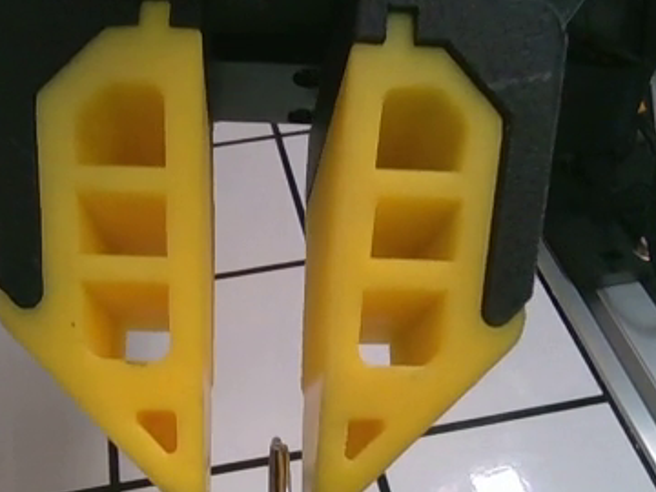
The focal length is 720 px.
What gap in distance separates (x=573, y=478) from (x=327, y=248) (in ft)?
0.709

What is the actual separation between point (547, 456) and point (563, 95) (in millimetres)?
167

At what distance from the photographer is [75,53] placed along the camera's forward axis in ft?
0.284

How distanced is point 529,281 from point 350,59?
0.117 feet

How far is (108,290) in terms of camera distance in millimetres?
89

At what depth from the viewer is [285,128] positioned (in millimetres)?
420

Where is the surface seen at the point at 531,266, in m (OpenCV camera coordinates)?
(0.026, 0.003, 0.094)

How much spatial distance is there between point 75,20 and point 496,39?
0.051 meters

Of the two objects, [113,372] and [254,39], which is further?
[254,39]

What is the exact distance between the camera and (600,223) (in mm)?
358

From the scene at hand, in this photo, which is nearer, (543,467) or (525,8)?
(525,8)

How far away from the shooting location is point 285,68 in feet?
0.421

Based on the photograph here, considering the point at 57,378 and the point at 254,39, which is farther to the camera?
the point at 254,39

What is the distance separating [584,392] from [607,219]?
0.099m

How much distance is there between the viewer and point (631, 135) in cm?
36.9

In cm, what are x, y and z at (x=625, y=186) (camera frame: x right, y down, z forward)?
(14.3, -2.8, 36.3)

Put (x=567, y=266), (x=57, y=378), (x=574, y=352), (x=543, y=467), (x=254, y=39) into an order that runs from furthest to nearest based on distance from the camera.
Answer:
(x=567, y=266)
(x=574, y=352)
(x=543, y=467)
(x=254, y=39)
(x=57, y=378)

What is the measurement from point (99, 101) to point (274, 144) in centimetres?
32.3

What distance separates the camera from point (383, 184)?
91mm

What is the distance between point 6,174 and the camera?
8.5 centimetres

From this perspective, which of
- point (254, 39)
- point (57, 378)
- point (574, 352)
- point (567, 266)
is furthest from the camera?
point (567, 266)

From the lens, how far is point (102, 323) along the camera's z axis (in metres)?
0.094

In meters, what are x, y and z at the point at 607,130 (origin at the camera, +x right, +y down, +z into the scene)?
(0.131, -0.054, 0.357)
